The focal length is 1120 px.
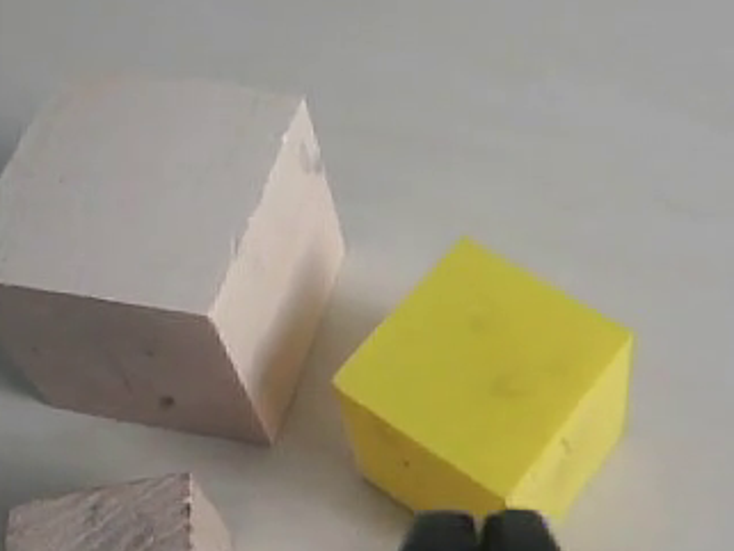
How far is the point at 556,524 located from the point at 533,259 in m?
0.099

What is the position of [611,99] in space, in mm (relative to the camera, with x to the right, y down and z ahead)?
(95, -69, 433)

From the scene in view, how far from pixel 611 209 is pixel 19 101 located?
0.792ft

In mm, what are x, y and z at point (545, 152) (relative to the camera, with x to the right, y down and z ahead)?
(67, -47, 422)

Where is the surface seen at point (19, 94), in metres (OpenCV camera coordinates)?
(-0.139, -0.073, 0.472)

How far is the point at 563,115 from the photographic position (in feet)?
1.416

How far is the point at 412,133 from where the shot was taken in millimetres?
436

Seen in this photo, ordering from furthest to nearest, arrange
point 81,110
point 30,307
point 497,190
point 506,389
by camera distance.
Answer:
point 497,190 → point 81,110 → point 30,307 → point 506,389

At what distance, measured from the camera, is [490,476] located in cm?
28.6

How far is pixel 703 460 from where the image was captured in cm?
34.3

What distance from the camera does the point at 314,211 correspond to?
0.371 meters

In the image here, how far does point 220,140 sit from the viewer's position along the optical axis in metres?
0.337

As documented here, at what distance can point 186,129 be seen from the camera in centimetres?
34.1

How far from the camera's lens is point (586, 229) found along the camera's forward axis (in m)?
0.399

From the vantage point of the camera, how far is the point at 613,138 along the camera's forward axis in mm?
422

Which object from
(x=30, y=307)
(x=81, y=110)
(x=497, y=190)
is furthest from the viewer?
(x=497, y=190)

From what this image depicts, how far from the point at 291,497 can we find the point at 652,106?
20.3 cm

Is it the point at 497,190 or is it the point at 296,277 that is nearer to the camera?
the point at 296,277

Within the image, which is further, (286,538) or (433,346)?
(286,538)

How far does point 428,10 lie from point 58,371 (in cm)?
21.8

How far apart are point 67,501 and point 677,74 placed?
0.905 ft

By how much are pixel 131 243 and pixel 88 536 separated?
79 mm

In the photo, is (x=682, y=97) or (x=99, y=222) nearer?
(x=99, y=222)
